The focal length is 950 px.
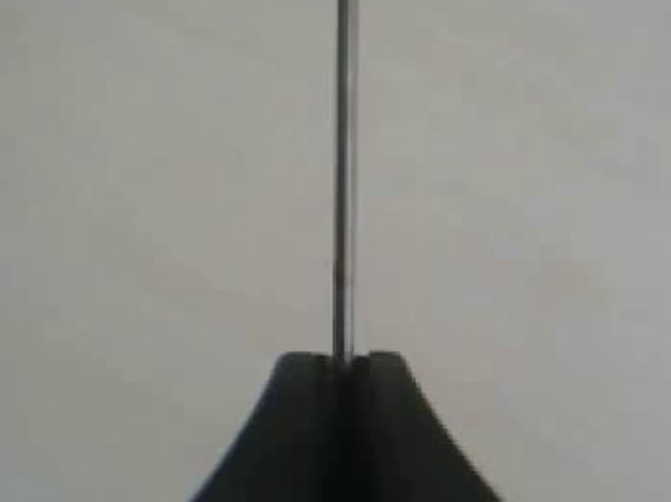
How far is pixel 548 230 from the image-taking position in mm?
229

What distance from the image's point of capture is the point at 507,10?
0.707 feet

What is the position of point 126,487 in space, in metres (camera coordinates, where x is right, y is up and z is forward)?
(-0.052, -0.058, 0.245)

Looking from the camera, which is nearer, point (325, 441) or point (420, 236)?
point (325, 441)

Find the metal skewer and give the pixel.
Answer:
[345, 64]

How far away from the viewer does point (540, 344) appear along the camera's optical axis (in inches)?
9.29

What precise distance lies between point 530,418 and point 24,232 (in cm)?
13.1

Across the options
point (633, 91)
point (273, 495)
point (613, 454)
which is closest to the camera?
point (273, 495)

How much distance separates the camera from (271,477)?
0.088 meters

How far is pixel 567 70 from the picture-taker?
8.62 inches

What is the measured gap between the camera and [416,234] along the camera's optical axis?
0.229 m

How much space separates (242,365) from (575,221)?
0.088 meters

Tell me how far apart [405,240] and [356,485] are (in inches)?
5.15

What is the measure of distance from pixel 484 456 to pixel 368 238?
0.063 meters

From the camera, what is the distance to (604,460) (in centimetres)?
24.4

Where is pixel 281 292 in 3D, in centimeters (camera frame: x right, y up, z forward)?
(-1.3, -1.0, 23.2)

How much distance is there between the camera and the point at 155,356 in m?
0.236
